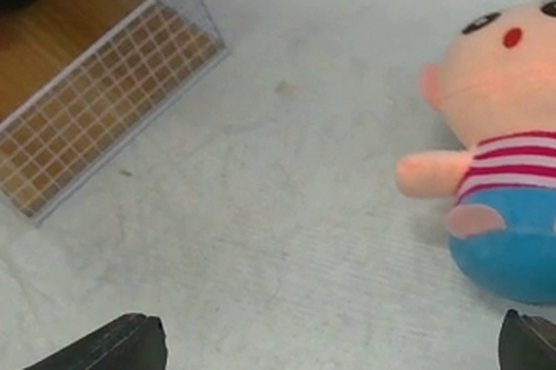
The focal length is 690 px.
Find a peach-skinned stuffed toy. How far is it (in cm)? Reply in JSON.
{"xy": [541, 87], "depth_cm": 34.1}
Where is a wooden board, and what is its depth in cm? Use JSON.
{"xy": [16, 52], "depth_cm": 56.6}
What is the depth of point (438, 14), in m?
0.495
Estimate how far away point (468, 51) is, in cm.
37.1
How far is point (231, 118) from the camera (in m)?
0.494
